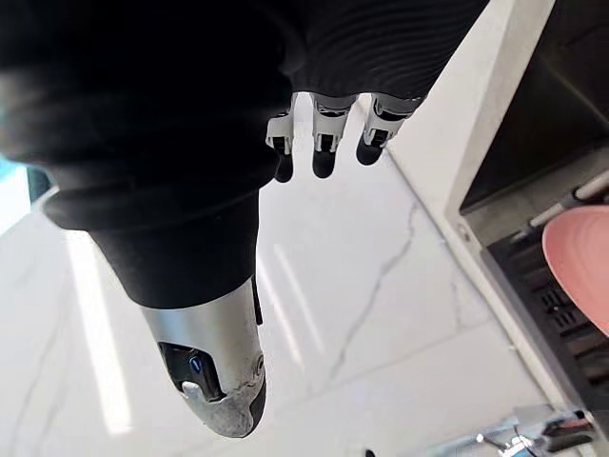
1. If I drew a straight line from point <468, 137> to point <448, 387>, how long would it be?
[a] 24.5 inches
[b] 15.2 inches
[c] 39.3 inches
[b] 15.2 inches
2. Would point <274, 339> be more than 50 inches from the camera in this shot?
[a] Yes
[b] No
[b] No
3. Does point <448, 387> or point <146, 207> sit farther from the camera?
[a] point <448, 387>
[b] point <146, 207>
[a] point <448, 387>
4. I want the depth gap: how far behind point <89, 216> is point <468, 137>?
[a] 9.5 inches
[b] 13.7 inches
[a] 9.5 inches
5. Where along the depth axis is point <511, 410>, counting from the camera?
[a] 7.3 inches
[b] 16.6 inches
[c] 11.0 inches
[b] 16.6 inches
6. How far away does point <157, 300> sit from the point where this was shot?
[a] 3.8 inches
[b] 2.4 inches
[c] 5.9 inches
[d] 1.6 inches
[b] 2.4 inches
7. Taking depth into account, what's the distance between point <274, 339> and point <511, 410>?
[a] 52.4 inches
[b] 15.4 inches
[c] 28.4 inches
[b] 15.4 inches
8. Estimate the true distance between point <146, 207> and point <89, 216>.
0.4 inches
